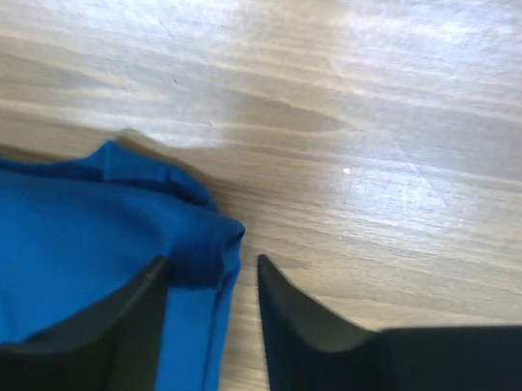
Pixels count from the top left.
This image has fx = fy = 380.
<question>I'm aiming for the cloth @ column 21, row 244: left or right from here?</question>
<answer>Left</answer>
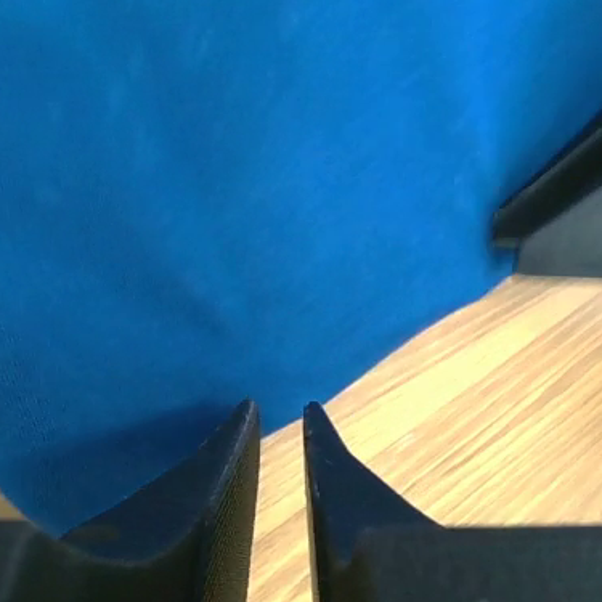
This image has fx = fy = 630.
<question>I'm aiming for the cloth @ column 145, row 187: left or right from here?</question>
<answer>Left</answer>
